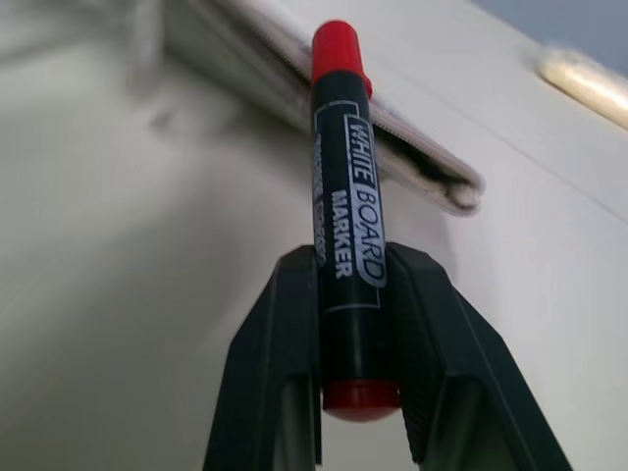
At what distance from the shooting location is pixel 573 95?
0.506m

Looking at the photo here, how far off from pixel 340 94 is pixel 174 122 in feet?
0.426

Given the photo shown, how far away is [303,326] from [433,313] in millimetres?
22

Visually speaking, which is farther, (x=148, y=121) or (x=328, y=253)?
(x=148, y=121)

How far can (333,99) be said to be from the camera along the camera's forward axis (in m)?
0.115

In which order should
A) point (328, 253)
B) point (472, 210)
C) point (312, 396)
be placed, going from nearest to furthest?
1. point (312, 396)
2. point (328, 253)
3. point (472, 210)

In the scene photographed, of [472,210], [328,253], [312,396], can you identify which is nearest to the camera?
[312,396]

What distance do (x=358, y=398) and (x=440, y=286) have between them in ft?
0.085

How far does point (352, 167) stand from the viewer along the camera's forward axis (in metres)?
0.101

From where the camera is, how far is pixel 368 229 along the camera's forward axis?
0.091m

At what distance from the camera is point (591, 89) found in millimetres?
499

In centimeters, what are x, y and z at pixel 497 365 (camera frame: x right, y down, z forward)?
(2.9, 2.1, 6.0)

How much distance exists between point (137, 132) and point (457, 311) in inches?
7.40

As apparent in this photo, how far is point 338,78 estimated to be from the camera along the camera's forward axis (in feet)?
0.394

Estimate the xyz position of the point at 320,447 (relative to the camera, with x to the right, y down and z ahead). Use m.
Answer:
(0.002, 0.036, 0.066)

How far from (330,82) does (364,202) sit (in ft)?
0.152

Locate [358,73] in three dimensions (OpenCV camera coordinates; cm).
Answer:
(1.6, -5.2, 12.6)

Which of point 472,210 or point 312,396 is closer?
point 312,396

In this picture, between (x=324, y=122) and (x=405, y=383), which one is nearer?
(x=405, y=383)

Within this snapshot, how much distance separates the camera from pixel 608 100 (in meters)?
0.500

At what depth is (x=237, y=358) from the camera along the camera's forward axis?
6.3 cm

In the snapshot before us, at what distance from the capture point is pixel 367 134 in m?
0.110

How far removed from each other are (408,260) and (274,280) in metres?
0.028
